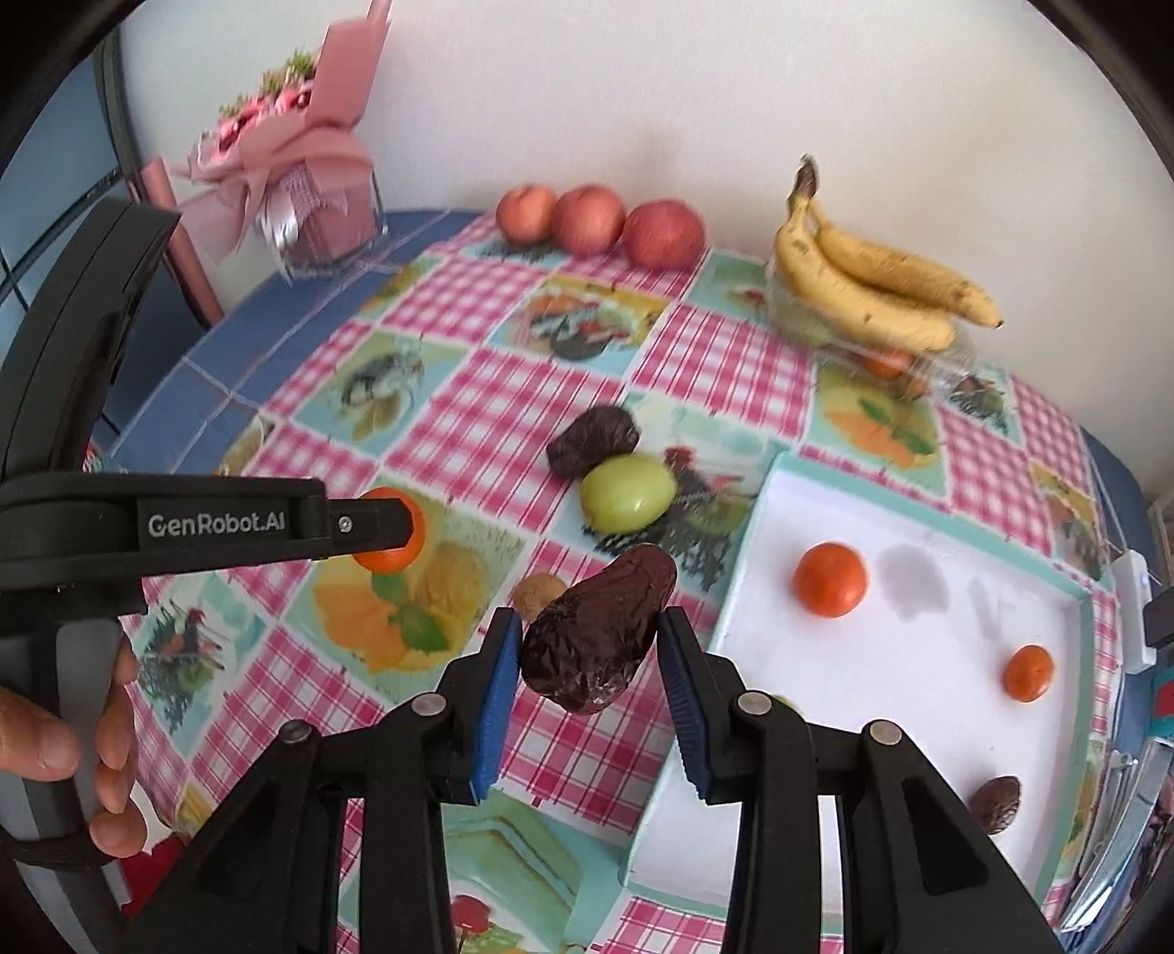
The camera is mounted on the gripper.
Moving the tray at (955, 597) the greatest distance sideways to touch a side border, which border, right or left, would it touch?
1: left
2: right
1
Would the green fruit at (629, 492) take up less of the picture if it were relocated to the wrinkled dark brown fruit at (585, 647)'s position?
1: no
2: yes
1
